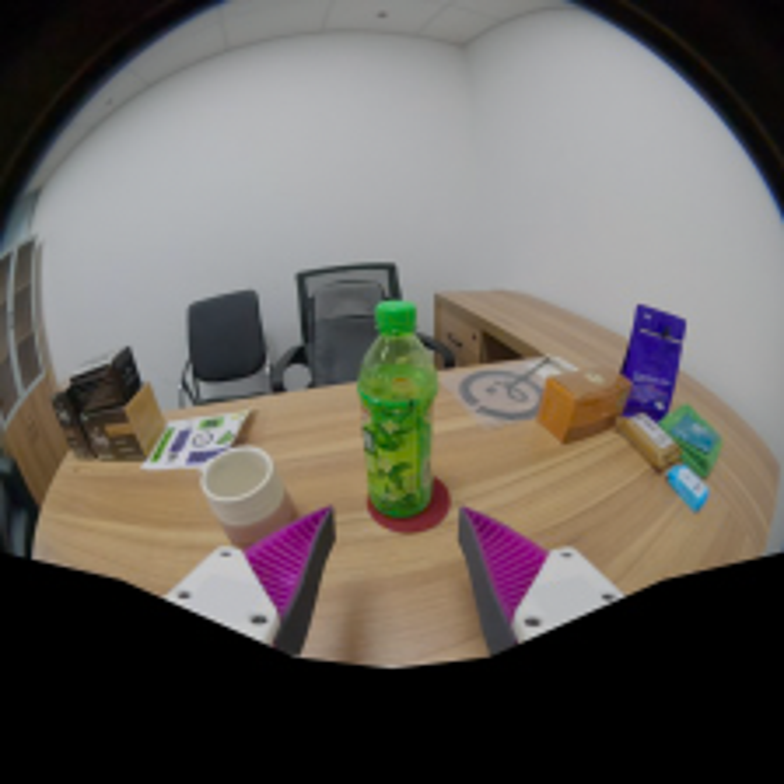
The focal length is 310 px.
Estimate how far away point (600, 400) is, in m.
0.345
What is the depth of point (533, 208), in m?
1.053
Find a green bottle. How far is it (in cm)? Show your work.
Location: (400, 414)
Edges: (362, 407), (432, 407)
Size in pixels = 432 - 362 = 70 px
Real size ~ 5.2 cm
Distance = focal length * real size / size in pixels = 310 * 5.2 / 70 = 23.0 cm
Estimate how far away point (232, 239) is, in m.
1.244
